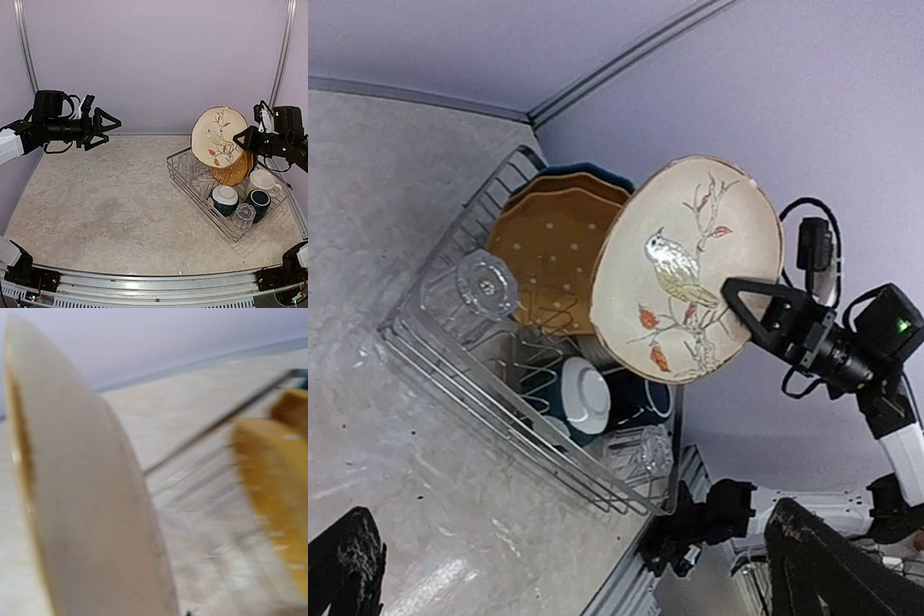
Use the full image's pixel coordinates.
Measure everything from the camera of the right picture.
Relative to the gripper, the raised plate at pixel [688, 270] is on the right.
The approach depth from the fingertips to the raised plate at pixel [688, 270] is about 0.297 m.
